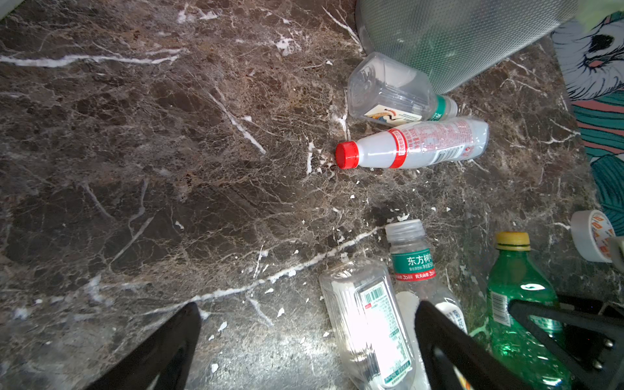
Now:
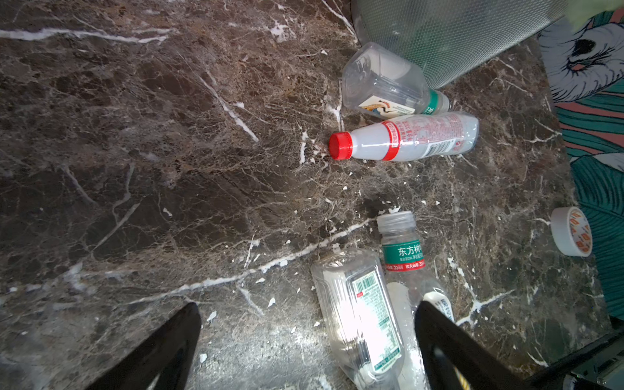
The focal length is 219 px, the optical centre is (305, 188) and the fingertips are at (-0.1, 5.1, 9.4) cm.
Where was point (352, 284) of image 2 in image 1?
[360, 296]
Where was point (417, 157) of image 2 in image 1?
[425, 164]
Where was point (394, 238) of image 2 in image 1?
[403, 247]
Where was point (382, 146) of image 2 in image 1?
[389, 154]
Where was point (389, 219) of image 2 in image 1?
[397, 228]
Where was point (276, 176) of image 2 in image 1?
[284, 187]
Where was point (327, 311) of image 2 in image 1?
[336, 322]
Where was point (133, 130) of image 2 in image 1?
[147, 147]
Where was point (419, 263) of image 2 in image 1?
[429, 273]
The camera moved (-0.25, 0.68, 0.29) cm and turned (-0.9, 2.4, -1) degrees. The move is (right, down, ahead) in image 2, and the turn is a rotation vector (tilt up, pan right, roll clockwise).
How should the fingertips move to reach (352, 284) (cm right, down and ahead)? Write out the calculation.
Same point in image 1: (360, 296)
Lens distortion: small
With the camera's turn undone = (360, 296) rotated by (0.9, -2.4, 1) degrees = (348, 292)
Disparity in y = 292 − 284 = 8 px, too small to triangulate
Depth by eye ≈ 18.8 cm
Right of the camera ≈ 4.0 cm
Down from the camera ≈ 7.7 cm
From the fingertips = (right, down, depth) − fingertips = (4.0, 7.7, 18.8) − (-0.1, 5.1, 9.4) = (4.1, 2.6, 9.4) cm
Between the fingers? no
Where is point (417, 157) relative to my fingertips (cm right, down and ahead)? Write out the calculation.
Same point in image 1: (425, 164)
Lens distortion: small
With the camera's turn undone = (425, 164) rotated by (0.9, -2.4, 1) degrees = (414, 163)
Disparity in y = 163 − 157 = 6 px, too small to triangulate
Depth by eye ≈ 27.9 cm
Right of the camera ≈ 14.3 cm
Down from the camera ≈ -3.7 cm
From the fingertips = (right, down, depth) − fingertips = (14.3, -3.7, 27.9) − (-0.1, 5.1, 9.4) = (14.4, -8.8, 18.5) cm
Between the fingers? no
